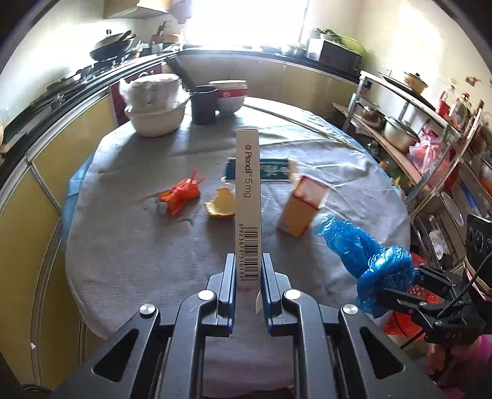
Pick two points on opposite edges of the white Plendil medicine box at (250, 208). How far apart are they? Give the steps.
Actual span ≈ 1.5 cm
Endpoints: (235, 208), (260, 208)
Span in the image = 260 - 235 = 25 px
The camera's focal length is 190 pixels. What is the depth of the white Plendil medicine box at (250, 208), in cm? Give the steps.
Distance = focal length · actual span / span in the image = 190 · 1.5 / 25 = 11.4 cm
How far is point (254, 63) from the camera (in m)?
1.145
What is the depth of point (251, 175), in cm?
11.2
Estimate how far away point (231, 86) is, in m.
0.456
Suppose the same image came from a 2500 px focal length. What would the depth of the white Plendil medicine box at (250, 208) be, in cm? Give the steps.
Distance = focal length · actual span / span in the image = 2500 · 1.5 / 25 = 150.0 cm
